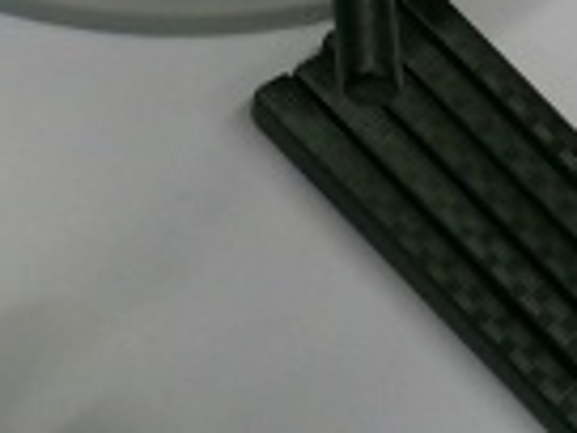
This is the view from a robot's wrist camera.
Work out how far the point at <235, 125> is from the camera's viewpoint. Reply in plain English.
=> The point at <235, 125> appears at a camera distance of 12.7 cm.
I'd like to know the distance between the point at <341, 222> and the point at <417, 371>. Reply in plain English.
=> Between the point at <341, 222> and the point at <417, 371>, the distance is 2.2 cm.
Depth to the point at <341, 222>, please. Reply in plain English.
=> The point at <341, 222> appears at a camera distance of 12.2 cm.
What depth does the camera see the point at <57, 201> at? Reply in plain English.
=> The distance between the lens and the point at <57, 201> is 12.1 cm.
